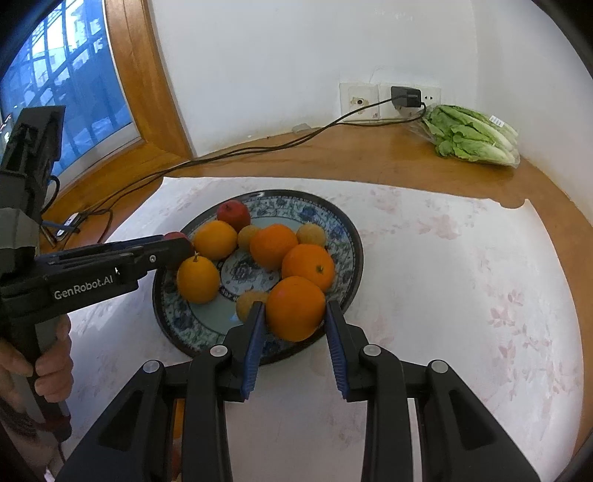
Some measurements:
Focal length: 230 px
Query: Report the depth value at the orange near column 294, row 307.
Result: 10.6 cm
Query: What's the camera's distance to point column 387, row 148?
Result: 33.2 cm
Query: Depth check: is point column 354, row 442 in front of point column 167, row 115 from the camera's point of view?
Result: yes
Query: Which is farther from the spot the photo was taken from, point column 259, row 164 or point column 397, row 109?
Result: point column 397, row 109
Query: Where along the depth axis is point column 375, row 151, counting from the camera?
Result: 32.7 cm
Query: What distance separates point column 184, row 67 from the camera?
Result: 29.3 cm
